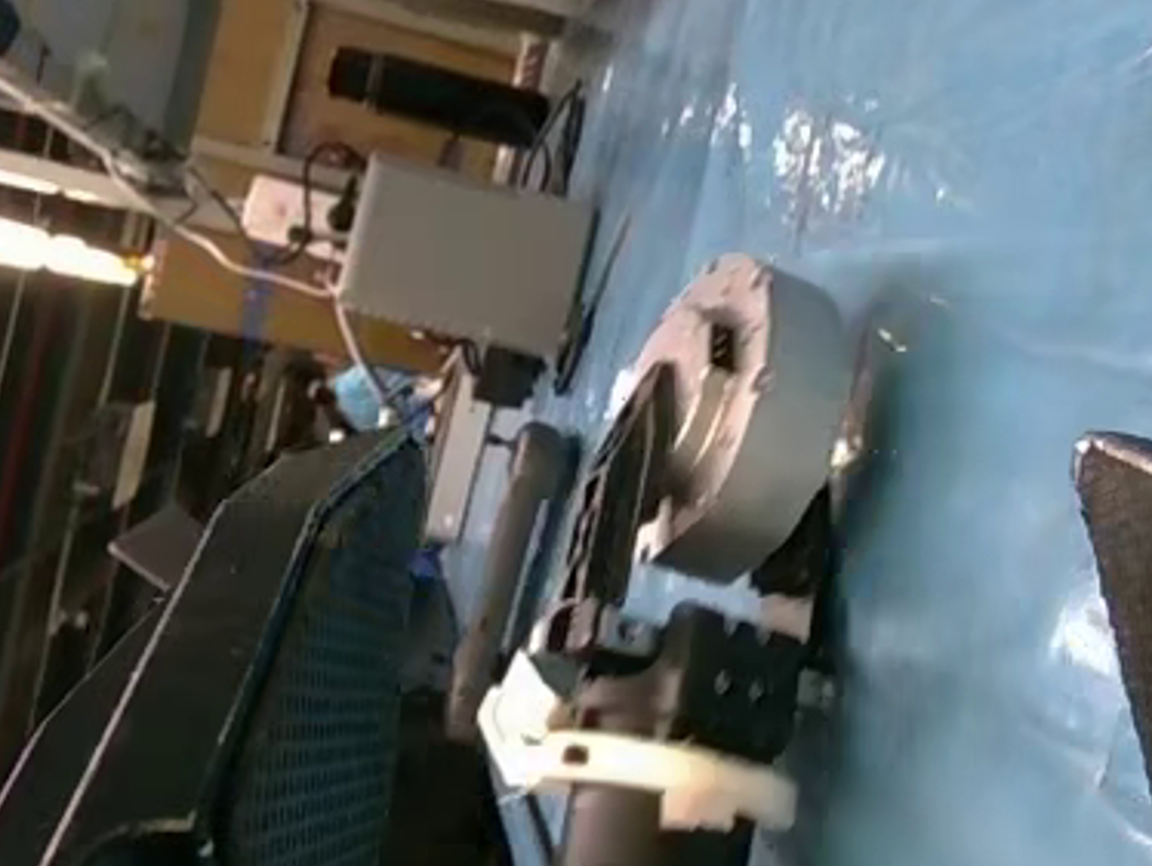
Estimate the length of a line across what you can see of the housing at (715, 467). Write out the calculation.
True size: about 8.4 cm
Opposite edges: (685, 574), (772, 269)
Apparent size = sqrt((772 - 685)^2 + (574 - 269)^2) = 317 px
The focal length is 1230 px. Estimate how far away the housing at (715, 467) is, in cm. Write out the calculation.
Distance from the camera = focal length * true size / apparent size = 1230 * 8.4 / 317 = 32.6 cm
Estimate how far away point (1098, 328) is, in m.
0.239
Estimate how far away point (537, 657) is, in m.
0.317
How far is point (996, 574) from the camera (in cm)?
25.5
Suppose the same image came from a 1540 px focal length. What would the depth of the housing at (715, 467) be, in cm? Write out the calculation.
Distance from the camera = focal length * true size / apparent size = 1540 * 8.4 / 317 = 40.8 cm
